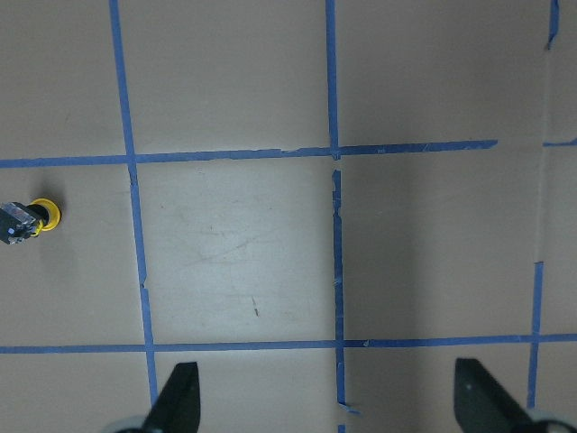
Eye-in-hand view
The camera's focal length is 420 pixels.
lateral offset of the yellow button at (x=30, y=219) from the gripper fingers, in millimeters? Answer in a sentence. The left/right gap between the gripper fingers and the yellow button at (x=30, y=219) measures 297 millimeters to the left.
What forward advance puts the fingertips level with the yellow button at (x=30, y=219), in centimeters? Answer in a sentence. The forward offset of the yellow button at (x=30, y=219) from the gripper's fingertips along the tool axis is 29.8 centimeters.
